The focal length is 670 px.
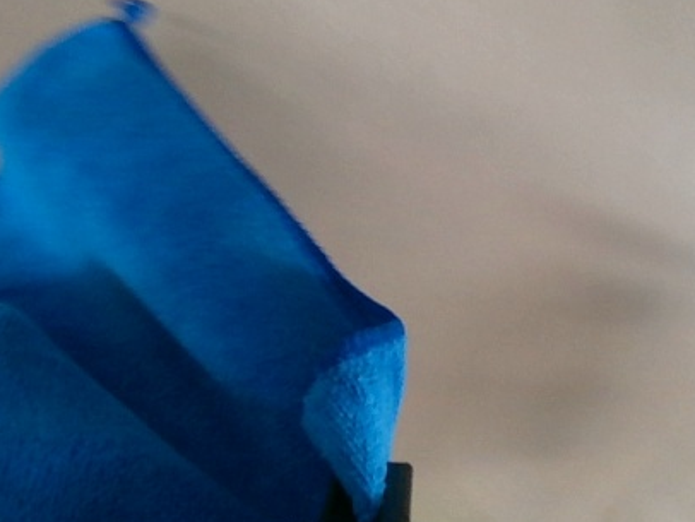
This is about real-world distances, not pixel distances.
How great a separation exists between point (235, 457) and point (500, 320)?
0.52 m

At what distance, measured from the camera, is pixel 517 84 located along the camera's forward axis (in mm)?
568

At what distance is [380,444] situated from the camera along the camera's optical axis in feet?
0.64

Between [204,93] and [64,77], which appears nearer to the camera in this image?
[64,77]

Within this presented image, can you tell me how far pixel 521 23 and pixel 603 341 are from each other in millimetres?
431

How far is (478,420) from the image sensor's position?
75.9cm

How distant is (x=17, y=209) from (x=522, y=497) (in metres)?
0.78

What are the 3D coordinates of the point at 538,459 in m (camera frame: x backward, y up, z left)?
(-0.859, -0.265, -0.255)

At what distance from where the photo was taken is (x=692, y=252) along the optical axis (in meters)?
0.80

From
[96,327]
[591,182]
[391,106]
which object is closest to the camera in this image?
[96,327]

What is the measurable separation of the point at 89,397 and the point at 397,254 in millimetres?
387

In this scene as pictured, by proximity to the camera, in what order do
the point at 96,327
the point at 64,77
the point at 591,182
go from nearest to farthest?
the point at 64,77, the point at 96,327, the point at 591,182

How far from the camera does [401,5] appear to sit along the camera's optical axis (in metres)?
0.49

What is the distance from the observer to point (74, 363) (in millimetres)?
252

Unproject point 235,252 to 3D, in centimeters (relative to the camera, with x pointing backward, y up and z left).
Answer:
(-26.5, 0.3, 4.3)

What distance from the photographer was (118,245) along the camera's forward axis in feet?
0.90

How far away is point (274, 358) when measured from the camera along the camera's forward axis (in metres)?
0.24

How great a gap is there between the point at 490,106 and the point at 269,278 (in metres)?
0.37

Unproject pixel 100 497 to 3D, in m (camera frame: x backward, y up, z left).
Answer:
(-0.215, -0.074, 0.077)

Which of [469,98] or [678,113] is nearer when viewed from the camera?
[469,98]

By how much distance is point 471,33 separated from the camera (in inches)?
20.74

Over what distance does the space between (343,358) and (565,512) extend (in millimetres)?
905

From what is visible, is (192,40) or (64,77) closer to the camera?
(64,77)
